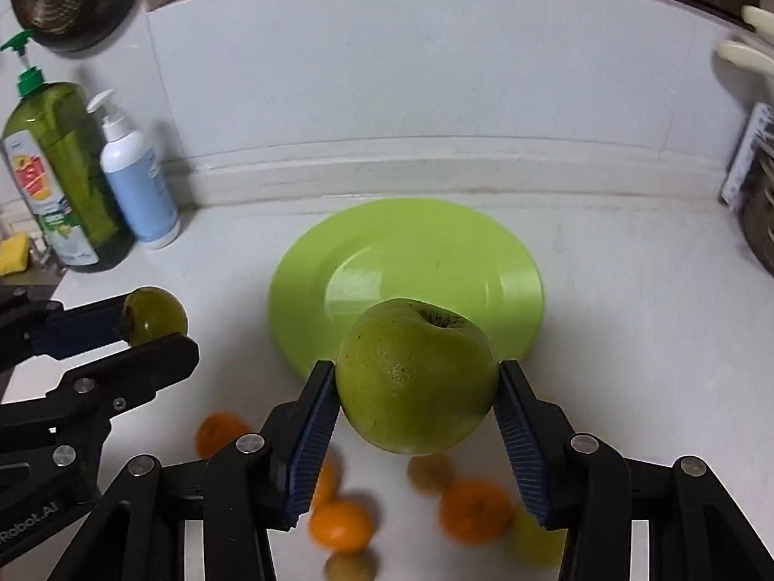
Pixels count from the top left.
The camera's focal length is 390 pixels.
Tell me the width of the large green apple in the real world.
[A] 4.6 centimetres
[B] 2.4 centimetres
A
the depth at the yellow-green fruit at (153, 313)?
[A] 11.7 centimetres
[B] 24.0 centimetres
A
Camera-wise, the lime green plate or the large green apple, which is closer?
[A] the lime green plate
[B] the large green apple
B
